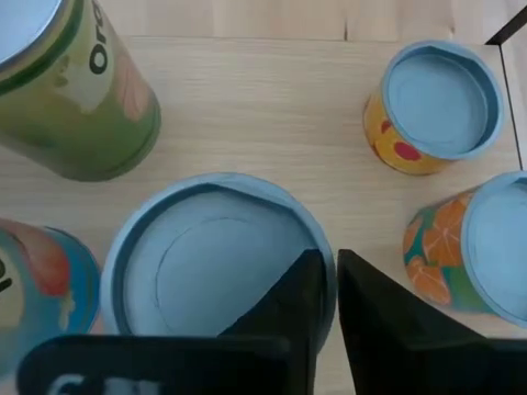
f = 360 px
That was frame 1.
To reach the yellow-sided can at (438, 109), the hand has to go right.
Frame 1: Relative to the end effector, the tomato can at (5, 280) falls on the left.
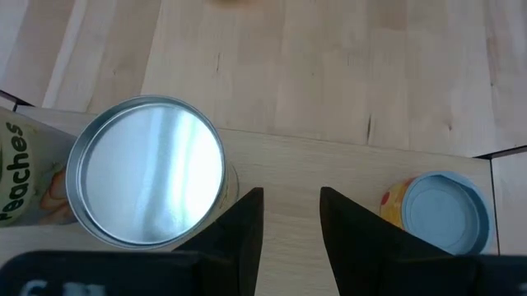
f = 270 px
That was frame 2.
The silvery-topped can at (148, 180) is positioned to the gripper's left.
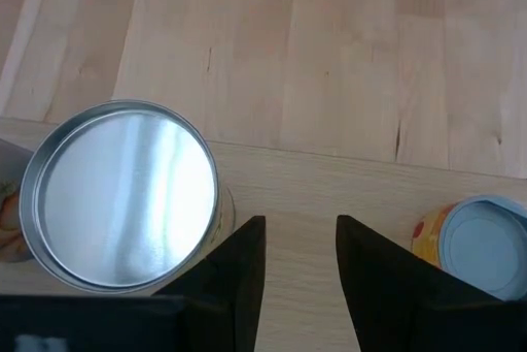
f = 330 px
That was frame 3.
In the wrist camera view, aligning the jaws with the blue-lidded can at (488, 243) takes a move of 116mm to the right and 49mm down.
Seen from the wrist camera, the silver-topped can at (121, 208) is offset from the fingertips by 61mm to the left.
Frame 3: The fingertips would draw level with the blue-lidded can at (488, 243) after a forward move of 68mm.
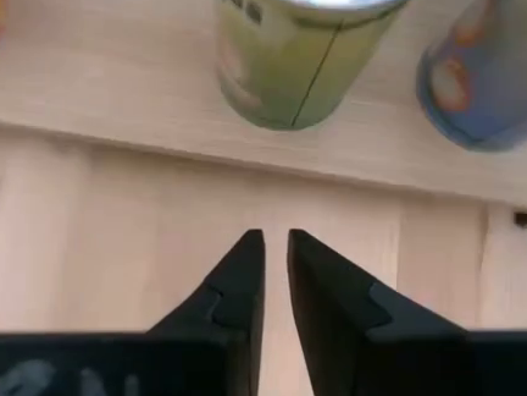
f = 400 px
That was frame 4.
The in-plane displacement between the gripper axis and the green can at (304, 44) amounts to 8mm to the right and 52mm up.
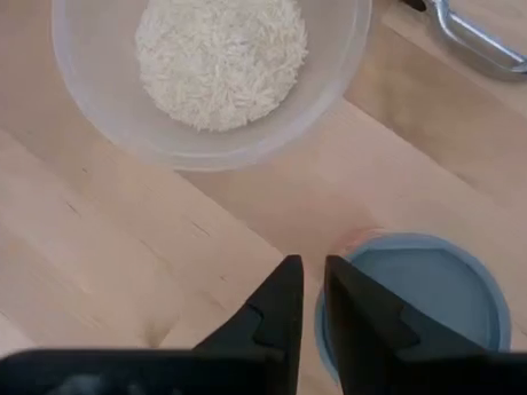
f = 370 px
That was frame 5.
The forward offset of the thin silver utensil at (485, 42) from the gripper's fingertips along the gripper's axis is 124mm.
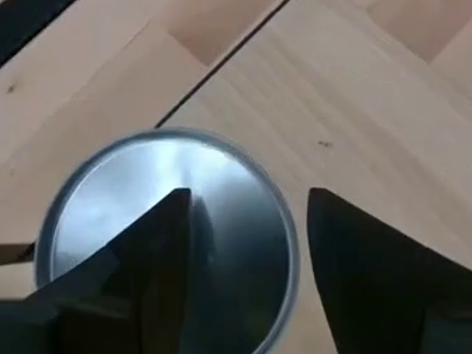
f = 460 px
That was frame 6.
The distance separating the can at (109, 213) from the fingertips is 39mm.
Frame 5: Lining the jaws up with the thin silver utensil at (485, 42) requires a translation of 99mm to the right and 69mm up.
